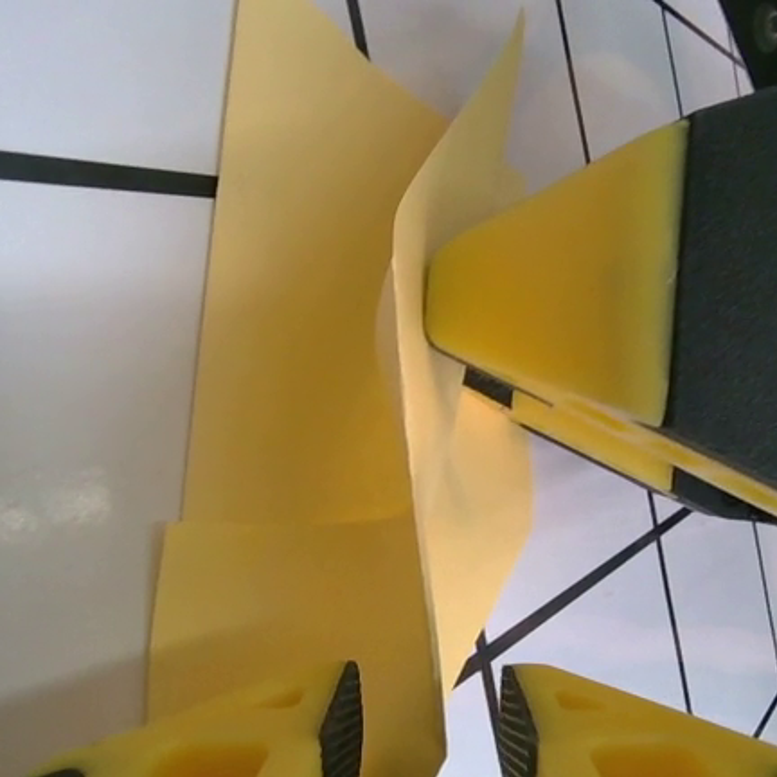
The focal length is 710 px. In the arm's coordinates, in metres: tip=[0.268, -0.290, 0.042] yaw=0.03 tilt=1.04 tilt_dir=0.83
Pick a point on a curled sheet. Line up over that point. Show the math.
Curled sheet: at (358, 513)
Going straight down, the gripper lands at: (272, 675)
Offset right in the image ~ 0.019 m
Offset up in the image ~ 0.027 m
Image right, in the arm's axes = (cos(yaw), sin(yaw)) = (cos(0.03), sin(0.03)) = (1.000, 0.030)
Image up, in the arm's axes = (-sin(yaw), cos(yaw)) = (-0.030, 1.000)
Move = offset right * image right + offset up * image up = 0.019 * (1.000, 0.030) + 0.027 * (-0.030, 1.000) = (0.018, 0.028) m
Goal = tip + move = (0.268, -0.290) + (0.018, 0.028) = (0.286, -0.262) m
Length of the move = sqrt(0.018**2 + 0.028**2) = 0.033 m
Lined up before moving (within 0.02 m)? 0.033 >= 0.02, so no
